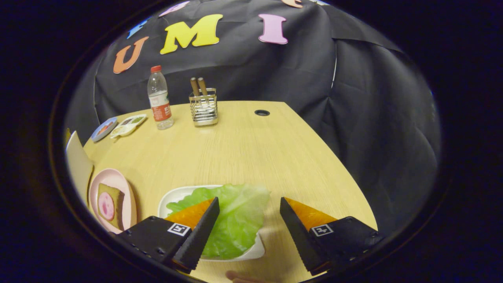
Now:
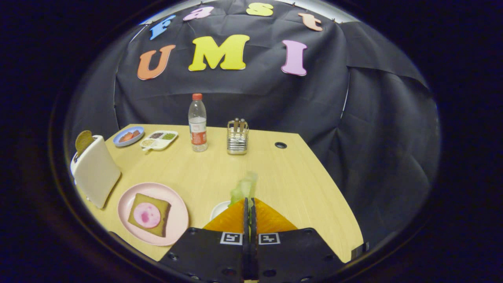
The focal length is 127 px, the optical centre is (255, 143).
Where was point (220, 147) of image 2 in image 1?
[186, 121]
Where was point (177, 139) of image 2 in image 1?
[145, 121]
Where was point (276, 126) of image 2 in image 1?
[259, 97]
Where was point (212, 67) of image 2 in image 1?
[184, 46]
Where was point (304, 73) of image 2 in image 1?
[285, 41]
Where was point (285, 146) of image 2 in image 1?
[267, 113]
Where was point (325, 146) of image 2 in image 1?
[317, 116]
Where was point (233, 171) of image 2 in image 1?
[197, 145]
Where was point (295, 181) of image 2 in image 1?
[282, 152]
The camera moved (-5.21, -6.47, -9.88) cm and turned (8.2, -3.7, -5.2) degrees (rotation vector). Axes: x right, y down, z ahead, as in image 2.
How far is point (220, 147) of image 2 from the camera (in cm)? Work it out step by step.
Match in image 1: (186, 121)
Lens distortion: too large to triangulate
Estimated depth: about 50.0 cm
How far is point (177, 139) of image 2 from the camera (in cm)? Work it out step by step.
Match in image 1: (145, 121)
Lens distortion: too large to triangulate
Estimated depth: about 50.9 cm
